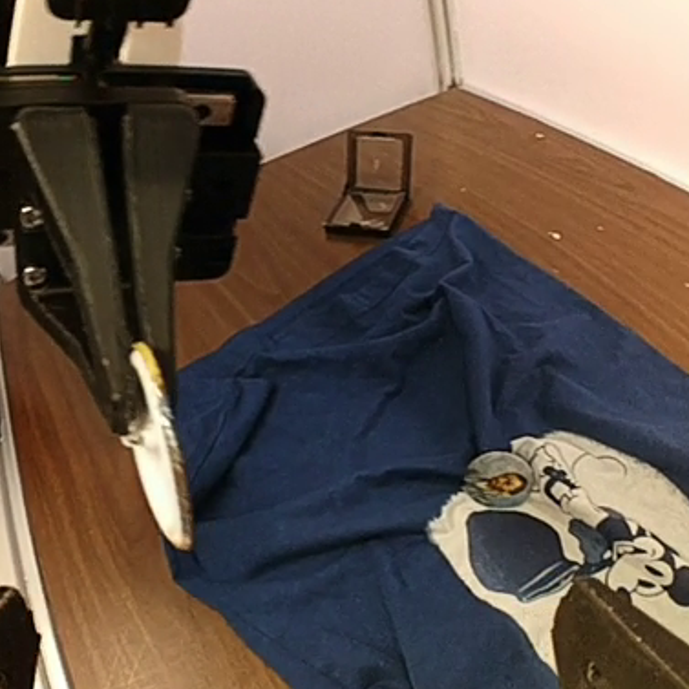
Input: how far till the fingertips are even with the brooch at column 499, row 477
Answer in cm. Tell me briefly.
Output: About 21.6 cm along the axis.
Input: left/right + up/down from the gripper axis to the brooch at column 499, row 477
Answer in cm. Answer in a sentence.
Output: It's 12.7 cm right and 15.4 cm down in the gripper's frame.
